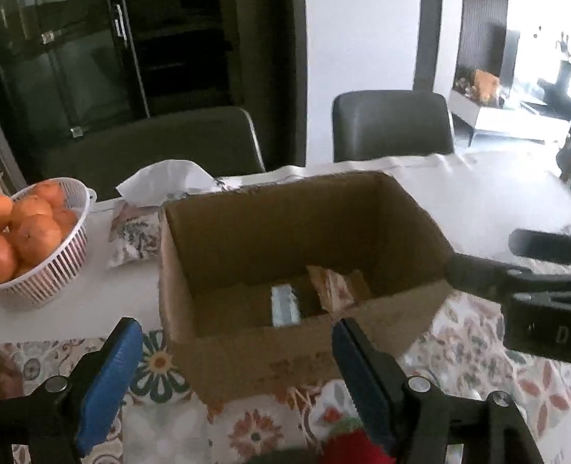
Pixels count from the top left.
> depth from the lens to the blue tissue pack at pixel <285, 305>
Close to 30.5 centimeters.
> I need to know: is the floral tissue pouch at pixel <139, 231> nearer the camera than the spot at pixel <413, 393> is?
No.
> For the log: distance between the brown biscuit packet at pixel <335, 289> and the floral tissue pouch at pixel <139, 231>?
roughly 26.6 centimeters
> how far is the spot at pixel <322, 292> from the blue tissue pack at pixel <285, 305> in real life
I get 4.5 centimeters.
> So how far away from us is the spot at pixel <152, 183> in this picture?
It's 39.7 centimeters away.
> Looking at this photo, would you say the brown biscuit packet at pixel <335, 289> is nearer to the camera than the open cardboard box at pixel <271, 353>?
No.
